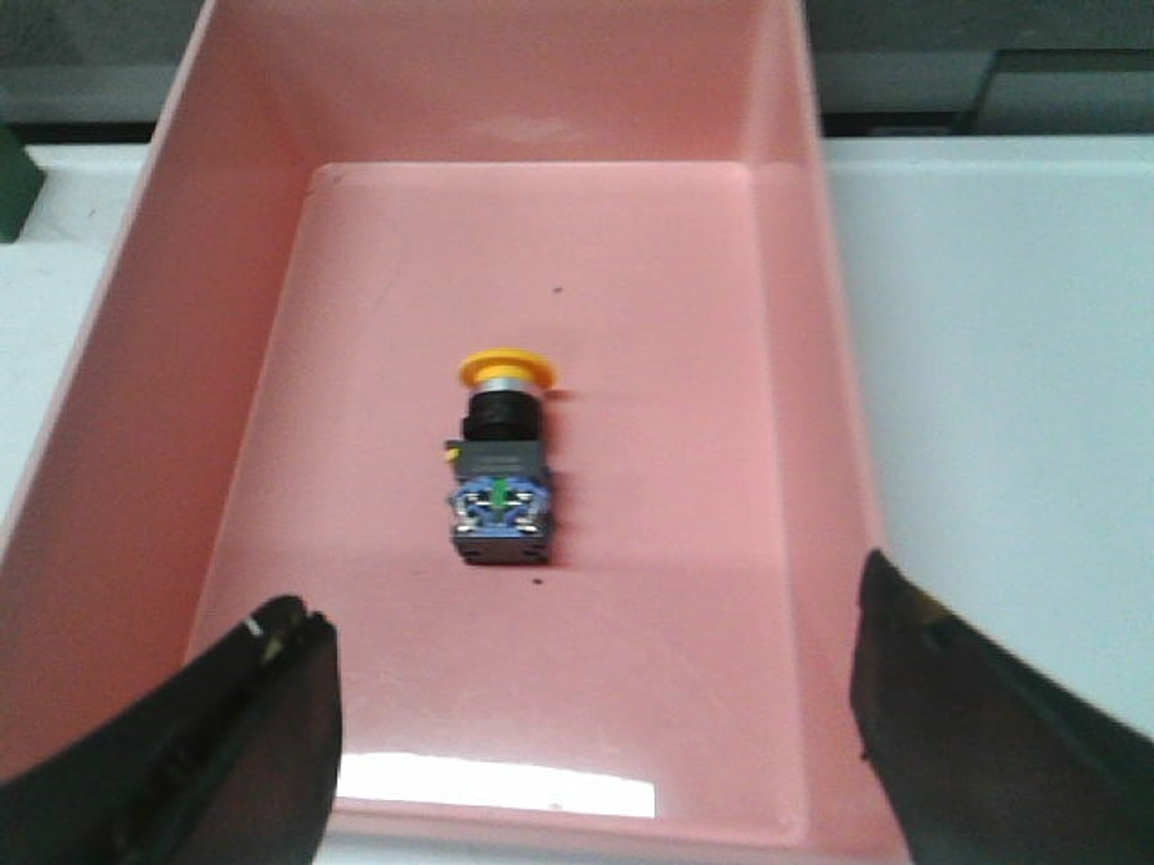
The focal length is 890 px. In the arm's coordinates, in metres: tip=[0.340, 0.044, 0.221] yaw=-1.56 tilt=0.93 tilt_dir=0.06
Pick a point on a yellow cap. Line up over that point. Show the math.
Yellow cap: pixel (523, 364)
Where the gripper would land: (638, 849)
Gap right in the image ≈ -0.034 m
Gap up in the image ≈ 0.167 m
Image right, in the arm's axes = (cos(yaw), sin(yaw)) = (cos(-1.56), sin(-1.56)) = (0.011, -1.000)
Image up, in the arm's axes = (-sin(yaw), cos(yaw)) = (1.000, 0.011)
Move = gap right · image right + gap up · image up = -0.034 · (0.011, -1.000) + 0.167 · (1.000, 0.011) = (0.167, 0.036) m
Goal = tip + move = (0.340, 0.044) + (0.167, 0.036) = (0.507, 0.080) m
Length of the move = √(0.167² + 0.036²) = 0.171 m
Lined up before the move (within 0.02 m)? 0.171 ≥ 0.02, so no
